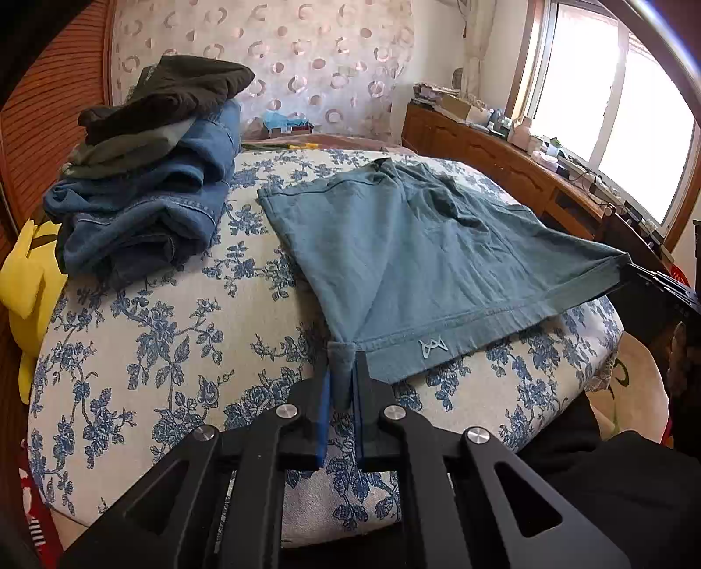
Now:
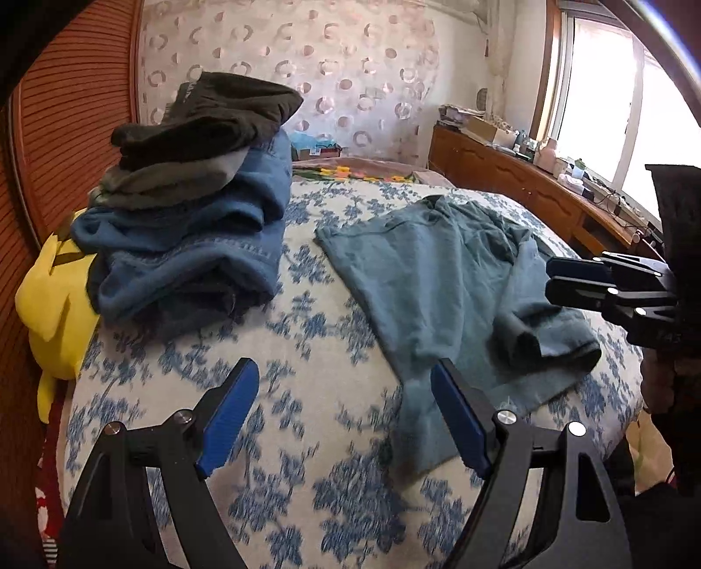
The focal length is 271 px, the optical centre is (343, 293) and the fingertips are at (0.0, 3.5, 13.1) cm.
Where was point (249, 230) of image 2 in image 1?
[190, 188]
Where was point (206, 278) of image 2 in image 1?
[150, 230]
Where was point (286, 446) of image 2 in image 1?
[205, 372]
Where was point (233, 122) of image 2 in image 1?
[174, 96]
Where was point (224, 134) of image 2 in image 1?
[166, 106]
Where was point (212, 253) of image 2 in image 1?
[154, 206]
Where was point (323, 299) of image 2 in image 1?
[255, 247]
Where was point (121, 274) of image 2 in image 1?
[82, 232]
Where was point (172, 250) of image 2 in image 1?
[124, 209]
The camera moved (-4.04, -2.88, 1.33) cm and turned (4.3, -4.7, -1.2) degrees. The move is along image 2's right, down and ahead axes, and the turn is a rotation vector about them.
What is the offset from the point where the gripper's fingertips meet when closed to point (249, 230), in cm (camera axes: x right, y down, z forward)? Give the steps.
In image 1: (190, 188)
Lens distortion: too large to triangulate
Depth ≈ 19.6 cm
Right of the camera ≈ -7.2 cm
Down from the camera ≈ -4.9 cm
From the fingertips = (right, down, depth) - fingertips = (-7.2, -4.9, 19.6) - (0.0, 3.5, 13.1) = (-7.2, -8.4, 6.5) cm
If I closed now, would that point be between the fingertips? no
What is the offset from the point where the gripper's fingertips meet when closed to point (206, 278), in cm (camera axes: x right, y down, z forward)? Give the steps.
In image 1: (150, 230)
Lens distortion: too large to triangulate
Depth ≈ 16.6 cm
Right of the camera ≈ -9.3 cm
Down from the camera ≈ -1.1 cm
From the fingertips = (right, down, depth) - fingertips = (-9.3, -1.1, 16.6) - (0.0, 3.5, 13.1) = (-9.3, -4.6, 3.5) cm
If I closed now, would that point be between the fingertips? no
